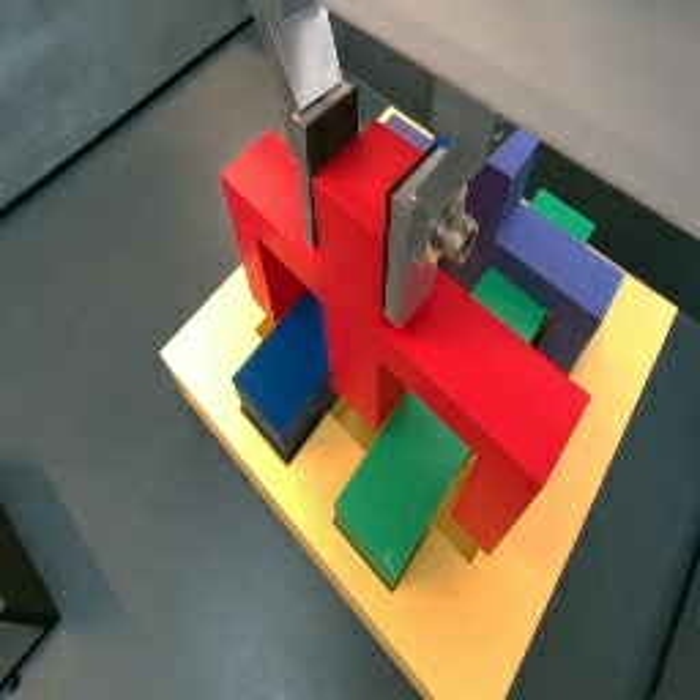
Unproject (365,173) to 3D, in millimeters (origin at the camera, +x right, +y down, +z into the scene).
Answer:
(7, -42, 137)

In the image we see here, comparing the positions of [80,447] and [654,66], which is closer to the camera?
[654,66]

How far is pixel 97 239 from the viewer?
36.8 centimetres

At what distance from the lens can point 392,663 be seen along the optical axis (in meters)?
0.244

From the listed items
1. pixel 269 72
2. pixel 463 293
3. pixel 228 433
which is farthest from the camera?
pixel 269 72

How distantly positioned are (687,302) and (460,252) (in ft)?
1.022

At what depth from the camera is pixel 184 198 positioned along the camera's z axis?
38.4 centimetres

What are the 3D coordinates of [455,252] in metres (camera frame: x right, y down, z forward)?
(0.030, -0.019, 0.113)

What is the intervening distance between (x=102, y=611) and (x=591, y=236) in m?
0.414

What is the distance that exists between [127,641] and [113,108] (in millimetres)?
363

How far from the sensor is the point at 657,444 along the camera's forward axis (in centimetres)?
28.8

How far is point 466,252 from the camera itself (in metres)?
0.116

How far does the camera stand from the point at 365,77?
0.445 m

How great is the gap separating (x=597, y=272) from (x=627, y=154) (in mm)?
188

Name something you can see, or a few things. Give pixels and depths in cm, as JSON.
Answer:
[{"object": "purple cross-shaped block", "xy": [534, 247], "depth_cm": 23.3}, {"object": "red block", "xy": [414, 329], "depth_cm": 15.0}]

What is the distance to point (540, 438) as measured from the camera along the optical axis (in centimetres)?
13.2

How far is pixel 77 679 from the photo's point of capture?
0.244 meters

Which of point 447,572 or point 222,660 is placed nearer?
point 447,572
